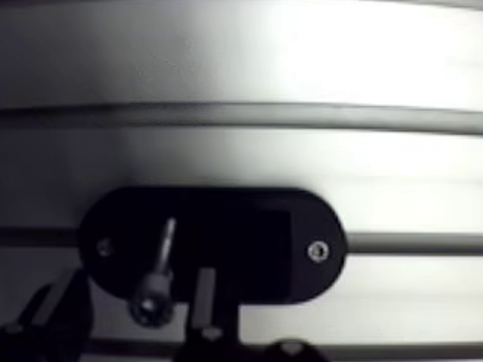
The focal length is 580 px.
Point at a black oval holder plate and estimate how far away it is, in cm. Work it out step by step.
Position in the image: (247, 229)
Edges: (77, 243), (347, 247)
Apparent size = sqrt((347 - 77)**2 + (247 - 243)**2) = 270 px
Actual size ~ 10.4 cm
Depth = focal length * actual size / apparent size = 580 * 10.4 / 270 = 22.3 cm
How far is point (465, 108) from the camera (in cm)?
21.0
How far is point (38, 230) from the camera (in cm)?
23.7
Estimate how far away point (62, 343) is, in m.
0.15
